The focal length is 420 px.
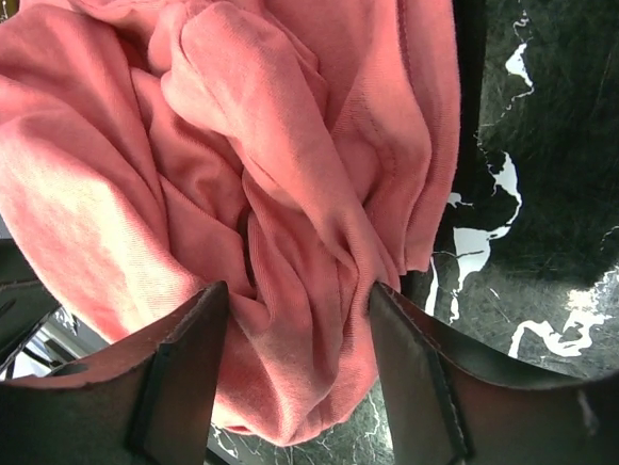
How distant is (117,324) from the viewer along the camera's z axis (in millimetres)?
164

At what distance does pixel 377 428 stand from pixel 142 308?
144 millimetres

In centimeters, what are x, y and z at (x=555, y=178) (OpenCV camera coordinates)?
(7.5, -1.6, 12.7)

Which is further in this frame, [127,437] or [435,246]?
[435,246]

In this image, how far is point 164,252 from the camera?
0.454 ft

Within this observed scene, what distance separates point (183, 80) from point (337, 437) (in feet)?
0.70

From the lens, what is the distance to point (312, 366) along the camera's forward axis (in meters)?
0.14

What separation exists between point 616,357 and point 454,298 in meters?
0.05

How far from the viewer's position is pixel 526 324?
15.0 cm

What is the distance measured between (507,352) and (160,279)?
0.429 feet

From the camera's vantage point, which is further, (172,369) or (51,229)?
(51,229)

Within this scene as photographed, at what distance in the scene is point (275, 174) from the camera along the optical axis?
0.13 m

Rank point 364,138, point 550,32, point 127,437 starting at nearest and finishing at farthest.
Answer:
point 127,437 < point 550,32 < point 364,138

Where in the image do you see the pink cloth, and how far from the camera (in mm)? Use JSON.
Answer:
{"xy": [169, 137], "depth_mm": 151}

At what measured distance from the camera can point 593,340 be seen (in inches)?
5.46

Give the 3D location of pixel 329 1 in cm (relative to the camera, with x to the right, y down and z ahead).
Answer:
(0.7, -8.0, 14.5)

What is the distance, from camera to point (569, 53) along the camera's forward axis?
0.373 ft

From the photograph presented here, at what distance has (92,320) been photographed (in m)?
0.16
